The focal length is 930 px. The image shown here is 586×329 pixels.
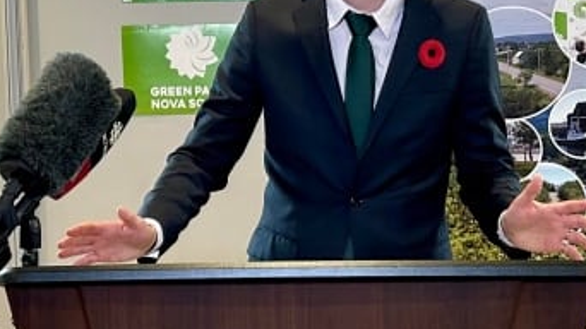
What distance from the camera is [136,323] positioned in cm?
103

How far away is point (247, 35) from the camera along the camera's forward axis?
1812 millimetres

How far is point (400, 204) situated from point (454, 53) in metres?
0.30

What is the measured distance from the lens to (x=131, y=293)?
1.02m

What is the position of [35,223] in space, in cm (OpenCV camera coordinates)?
(-34, 8, 123)

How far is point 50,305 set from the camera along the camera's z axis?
1.01 m

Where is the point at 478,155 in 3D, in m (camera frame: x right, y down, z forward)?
(0.34, -0.02, 1.72)

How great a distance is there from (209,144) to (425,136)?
0.43 meters

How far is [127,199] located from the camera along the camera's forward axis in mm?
3159

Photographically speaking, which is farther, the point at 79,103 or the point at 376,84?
the point at 376,84

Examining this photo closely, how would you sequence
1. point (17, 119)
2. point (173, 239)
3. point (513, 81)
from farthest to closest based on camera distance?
point (513, 81), point (173, 239), point (17, 119)

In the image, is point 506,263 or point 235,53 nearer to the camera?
point 506,263

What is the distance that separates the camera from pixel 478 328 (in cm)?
102

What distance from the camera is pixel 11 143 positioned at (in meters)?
1.15

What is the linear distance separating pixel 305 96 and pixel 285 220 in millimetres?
240

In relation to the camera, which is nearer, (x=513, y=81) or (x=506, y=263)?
(x=506, y=263)

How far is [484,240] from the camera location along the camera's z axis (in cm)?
299

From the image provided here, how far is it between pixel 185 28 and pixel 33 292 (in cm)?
213

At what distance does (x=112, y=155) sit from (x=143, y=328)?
2164 mm

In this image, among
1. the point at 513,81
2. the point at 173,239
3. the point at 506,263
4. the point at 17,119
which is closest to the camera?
the point at 506,263

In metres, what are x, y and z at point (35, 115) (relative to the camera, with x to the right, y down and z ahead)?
(-0.32, -0.06, 1.17)

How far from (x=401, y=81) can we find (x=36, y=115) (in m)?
0.72

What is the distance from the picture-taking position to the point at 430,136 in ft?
5.56
